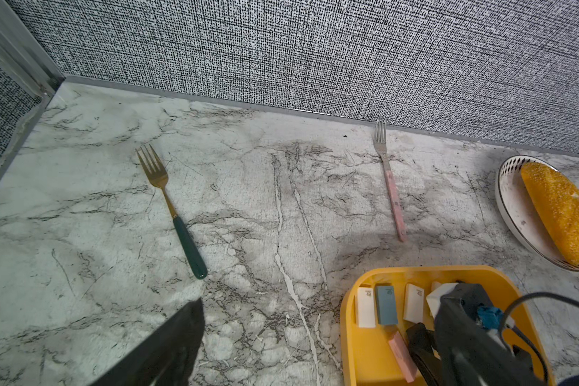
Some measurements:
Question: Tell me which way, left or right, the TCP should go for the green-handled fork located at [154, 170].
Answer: left

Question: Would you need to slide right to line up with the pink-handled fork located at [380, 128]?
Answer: yes

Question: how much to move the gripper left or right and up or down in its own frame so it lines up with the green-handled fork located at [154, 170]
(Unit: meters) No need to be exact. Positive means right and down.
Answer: [-0.22, 0.05]

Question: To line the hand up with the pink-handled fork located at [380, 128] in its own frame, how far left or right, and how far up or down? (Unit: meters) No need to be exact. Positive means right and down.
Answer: [0.13, 0.04]

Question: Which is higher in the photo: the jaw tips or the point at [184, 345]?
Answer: the jaw tips

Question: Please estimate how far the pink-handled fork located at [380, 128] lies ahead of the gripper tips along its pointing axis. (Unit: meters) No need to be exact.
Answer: 0.38

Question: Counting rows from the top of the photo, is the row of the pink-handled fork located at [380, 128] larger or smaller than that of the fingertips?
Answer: smaller

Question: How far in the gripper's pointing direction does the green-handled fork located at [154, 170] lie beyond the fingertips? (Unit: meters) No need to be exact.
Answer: 0.24

